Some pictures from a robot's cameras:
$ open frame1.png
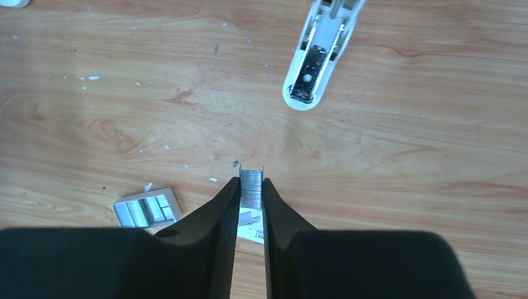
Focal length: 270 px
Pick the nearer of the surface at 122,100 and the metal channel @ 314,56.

metal channel @ 314,56

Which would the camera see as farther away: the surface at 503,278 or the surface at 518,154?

surface at 503,278

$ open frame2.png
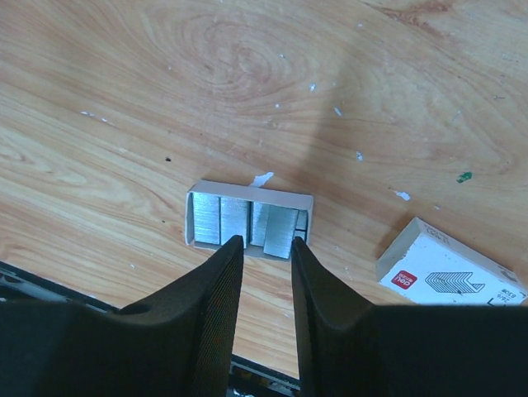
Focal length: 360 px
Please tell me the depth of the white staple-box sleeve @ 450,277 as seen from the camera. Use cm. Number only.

14.6

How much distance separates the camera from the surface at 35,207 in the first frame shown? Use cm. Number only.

26.9

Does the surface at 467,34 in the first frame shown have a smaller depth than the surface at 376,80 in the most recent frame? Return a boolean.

False

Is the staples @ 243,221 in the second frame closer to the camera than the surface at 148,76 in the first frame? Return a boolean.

True

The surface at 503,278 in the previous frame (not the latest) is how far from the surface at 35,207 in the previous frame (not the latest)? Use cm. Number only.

42.7

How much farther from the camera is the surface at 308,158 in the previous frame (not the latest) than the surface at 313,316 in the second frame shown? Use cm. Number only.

13.9

